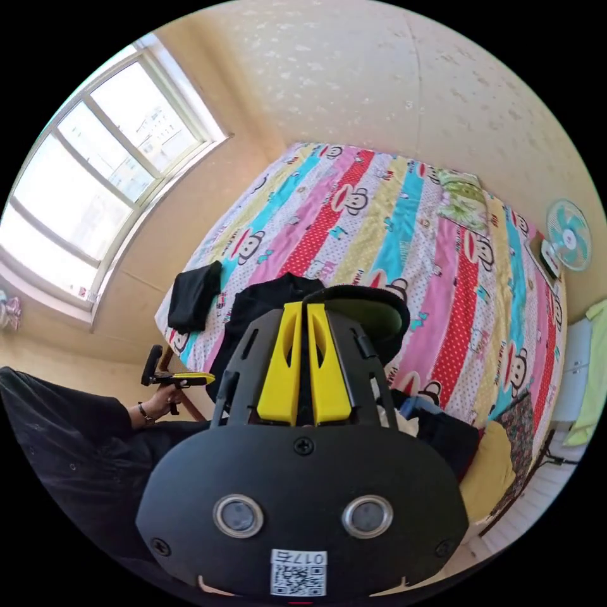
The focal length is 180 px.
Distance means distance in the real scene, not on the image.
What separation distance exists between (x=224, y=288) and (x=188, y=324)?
216 mm

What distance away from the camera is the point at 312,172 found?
806 mm

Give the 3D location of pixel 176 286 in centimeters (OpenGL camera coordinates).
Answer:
(-62.4, 11.8, -73.3)

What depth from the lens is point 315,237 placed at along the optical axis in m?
0.67

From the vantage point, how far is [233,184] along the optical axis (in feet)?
3.75

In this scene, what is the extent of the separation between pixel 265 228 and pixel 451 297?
79.8 centimetres

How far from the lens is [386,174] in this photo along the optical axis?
68.6 centimetres

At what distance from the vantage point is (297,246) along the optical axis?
2.212 feet

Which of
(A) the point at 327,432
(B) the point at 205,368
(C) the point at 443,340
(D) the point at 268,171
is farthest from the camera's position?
(D) the point at 268,171

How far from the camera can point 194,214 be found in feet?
3.38

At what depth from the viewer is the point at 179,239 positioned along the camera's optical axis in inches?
40.94

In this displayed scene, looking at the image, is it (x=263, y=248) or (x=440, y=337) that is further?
(x=263, y=248)

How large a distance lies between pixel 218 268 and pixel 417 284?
0.80 m

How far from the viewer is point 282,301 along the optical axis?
594 mm

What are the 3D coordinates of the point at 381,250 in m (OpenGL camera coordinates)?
(0.279, 0.213, -0.577)

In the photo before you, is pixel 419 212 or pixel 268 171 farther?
pixel 268 171

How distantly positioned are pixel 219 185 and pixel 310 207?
886 mm

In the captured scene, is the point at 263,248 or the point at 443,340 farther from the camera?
the point at 263,248

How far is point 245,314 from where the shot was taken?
24.46 inches

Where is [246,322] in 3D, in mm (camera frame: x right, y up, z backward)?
(-196, -43, -592)

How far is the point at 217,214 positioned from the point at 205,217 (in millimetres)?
108

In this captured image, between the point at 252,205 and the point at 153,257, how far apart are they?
0.81 m

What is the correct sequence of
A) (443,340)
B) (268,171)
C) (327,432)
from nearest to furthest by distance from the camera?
(327,432) < (443,340) < (268,171)
